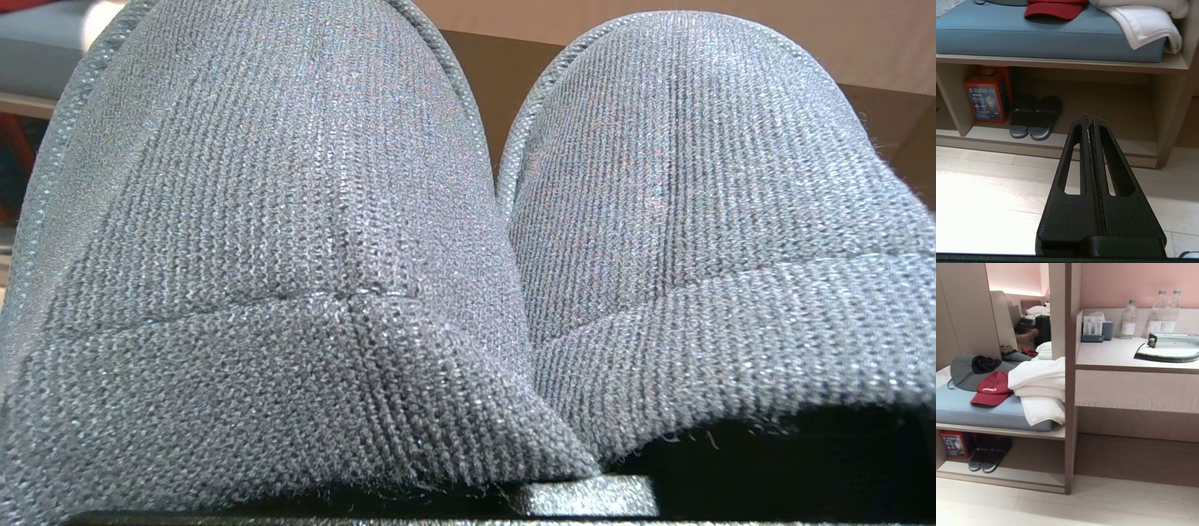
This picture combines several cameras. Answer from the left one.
**Question:** how far is it the spot at [37, 62] to the spot at [79, 29]
[inches] A rough figure will do.
**Answer:** 4

**Question:** Give me the depth of the spot at [79, 29]. [inches] A rough figure will do.
**Answer:** 25

**Question:** From the camera, how far is the spot at [37, 62] (inches)? A rough figure will do.
**Answer:** 26

**Question:** Looking at this photo, what's the depth of the spot at [37, 49] (inches)? A rough figure will do.
**Answer:** 26

